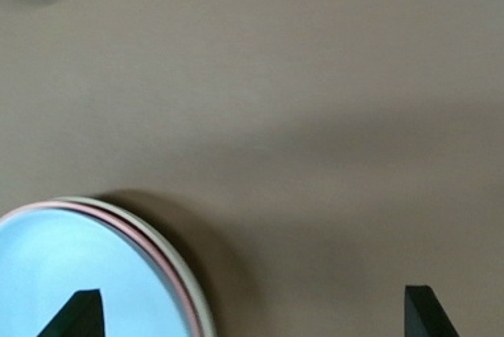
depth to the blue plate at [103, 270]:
0.338 metres
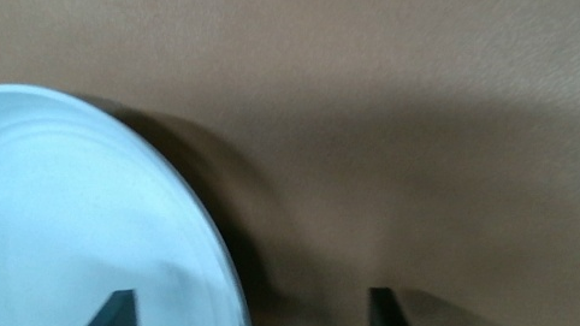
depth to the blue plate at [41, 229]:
0.207 metres
